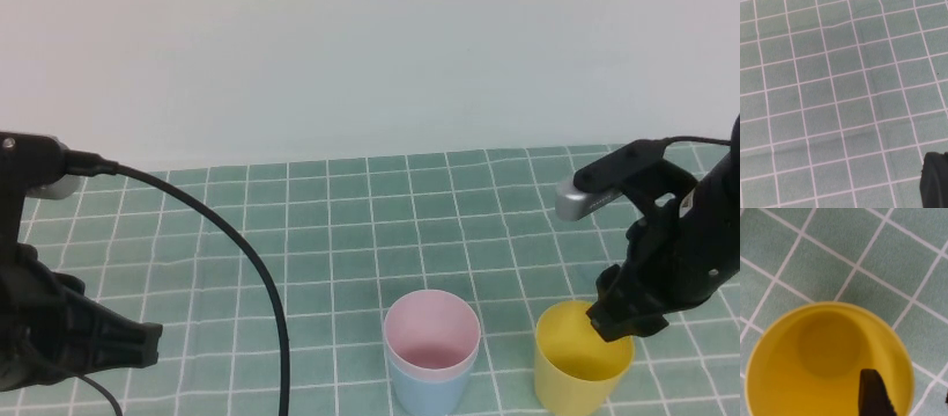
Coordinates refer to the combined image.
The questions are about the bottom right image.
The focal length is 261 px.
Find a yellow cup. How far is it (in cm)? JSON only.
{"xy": [821, 351], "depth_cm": 21.1}
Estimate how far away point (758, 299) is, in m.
0.212
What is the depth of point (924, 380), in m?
0.214
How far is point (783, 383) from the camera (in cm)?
16.6
